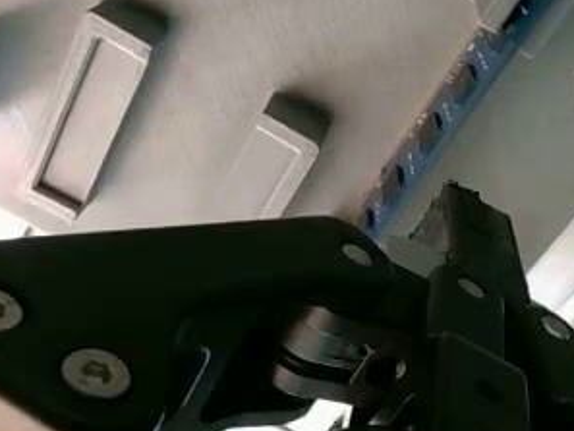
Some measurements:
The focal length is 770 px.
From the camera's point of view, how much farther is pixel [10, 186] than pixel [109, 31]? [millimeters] Around 39mm, I think.
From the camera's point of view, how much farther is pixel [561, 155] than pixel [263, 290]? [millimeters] Around 100mm, I think.
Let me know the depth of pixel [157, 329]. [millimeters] That's 91mm.
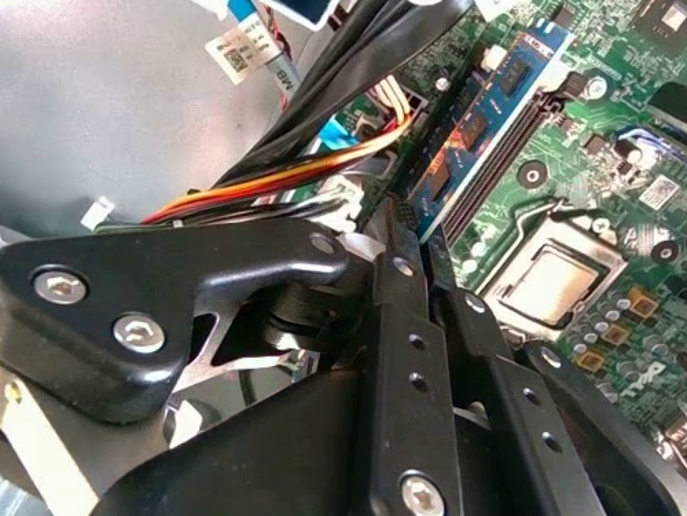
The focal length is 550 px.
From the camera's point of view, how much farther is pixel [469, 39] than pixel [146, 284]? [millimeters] Around 107mm, I think.
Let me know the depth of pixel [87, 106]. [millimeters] That's 226mm.
